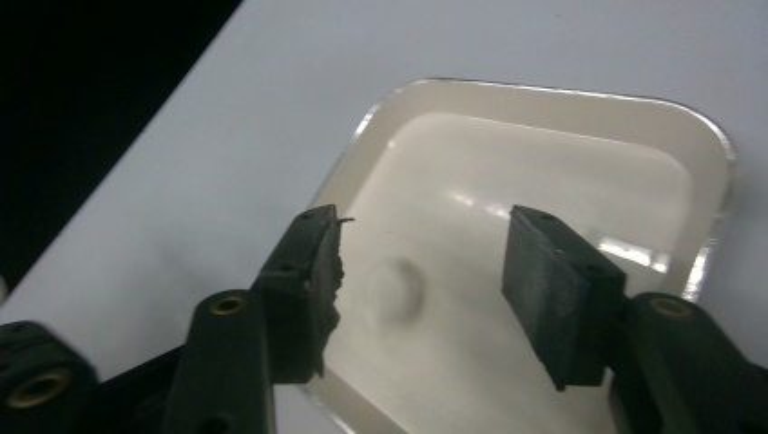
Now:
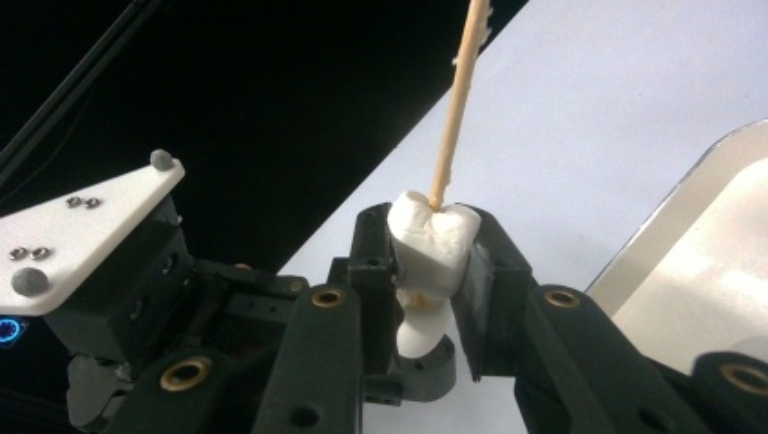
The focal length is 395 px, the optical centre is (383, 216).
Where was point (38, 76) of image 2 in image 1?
out of view
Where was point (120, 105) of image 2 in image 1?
out of view
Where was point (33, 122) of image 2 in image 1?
out of view
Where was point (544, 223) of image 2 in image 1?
[264, 197]
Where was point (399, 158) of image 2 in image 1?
[147, 141]
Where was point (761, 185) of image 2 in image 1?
[407, 143]
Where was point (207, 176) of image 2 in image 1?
out of view
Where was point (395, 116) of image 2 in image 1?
hidden
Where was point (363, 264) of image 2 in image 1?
on the gripper
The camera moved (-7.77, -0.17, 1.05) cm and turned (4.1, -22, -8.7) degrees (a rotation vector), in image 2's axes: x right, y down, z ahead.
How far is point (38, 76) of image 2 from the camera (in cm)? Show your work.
Match in image 1: out of view, so can't triangulate
Estimated depth ≈ 79.6 cm
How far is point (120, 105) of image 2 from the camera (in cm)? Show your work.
Match in image 1: out of view, so can't triangulate
Estimated depth ≈ 84.7 cm
